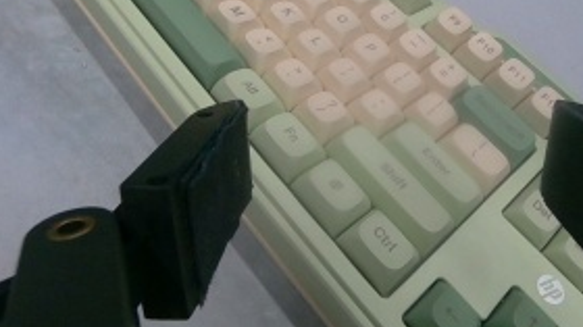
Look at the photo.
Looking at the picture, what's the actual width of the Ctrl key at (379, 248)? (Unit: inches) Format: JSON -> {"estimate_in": 0.8}
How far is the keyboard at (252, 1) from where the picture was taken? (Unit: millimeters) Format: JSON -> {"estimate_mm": 193}
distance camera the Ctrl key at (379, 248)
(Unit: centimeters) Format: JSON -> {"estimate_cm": 13.9}
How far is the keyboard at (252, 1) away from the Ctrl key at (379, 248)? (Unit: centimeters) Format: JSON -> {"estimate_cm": 11.7}
